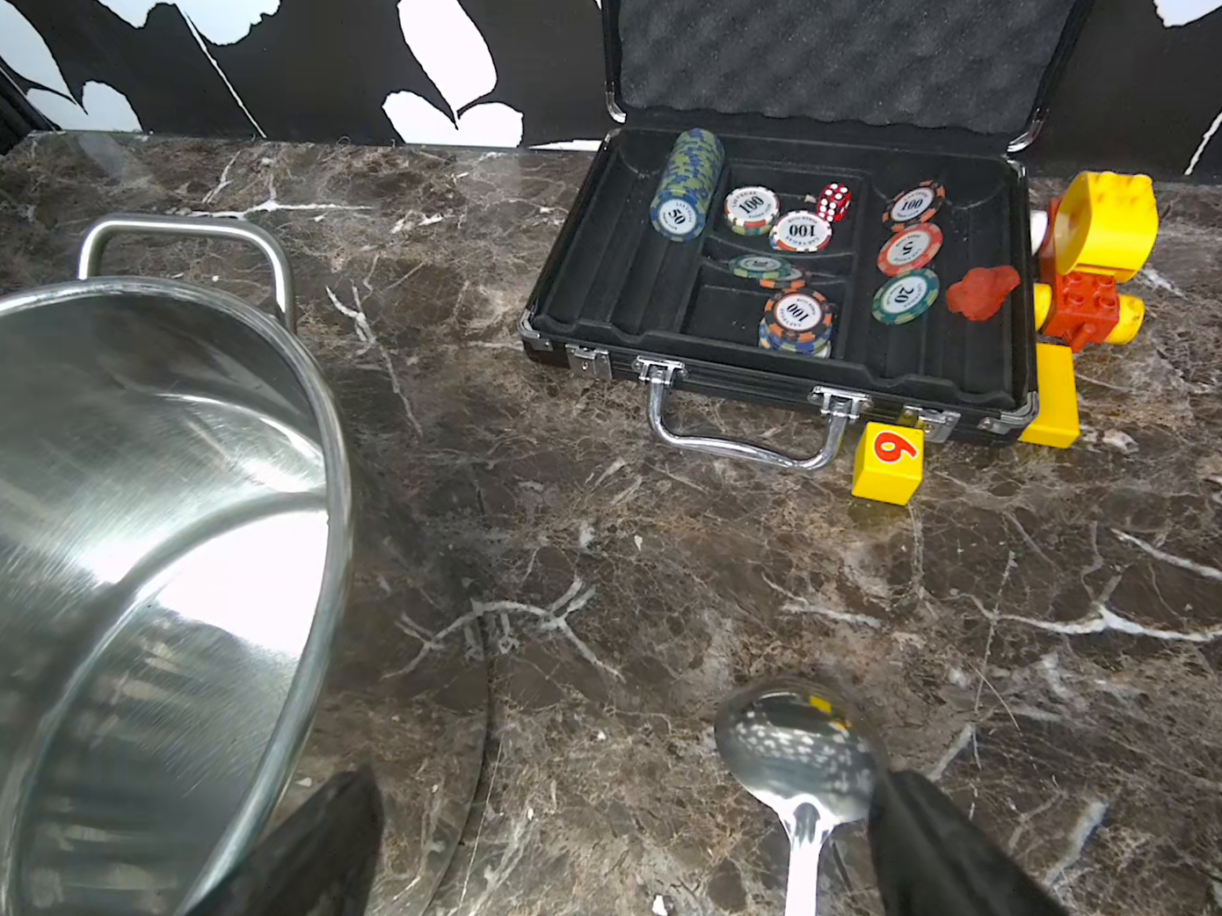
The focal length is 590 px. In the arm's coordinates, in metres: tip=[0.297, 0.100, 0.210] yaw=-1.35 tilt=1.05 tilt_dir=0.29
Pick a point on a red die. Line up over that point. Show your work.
Red die: at (834, 201)
Spot straight below the gripper: (674, 843)
Error right in the picture ≈ 0.126 m
Error up in the picture ≈ 0.341 m
Picture right, in the arm's axes = (cos(yaw), sin(yaw)) = (cos(-1.35), sin(-1.35)) = (0.219, -0.976)
Picture up, in the arm's axes = (-sin(yaw), cos(yaw)) = (0.976, 0.219)
Move = error right × picture right + error up × picture up = 0.126 × (0.219, -0.976) + 0.341 × (0.976, 0.219) = (0.360, -0.048) m
Target = tip + move = (0.297, 0.100) + (0.360, -0.048) = (0.657, 0.052) m
Distance to move = √(0.360² + (-0.048)²) = 0.363 m
Lined up already (within 0.02 m)? 0.363 ≥ 0.02, so no
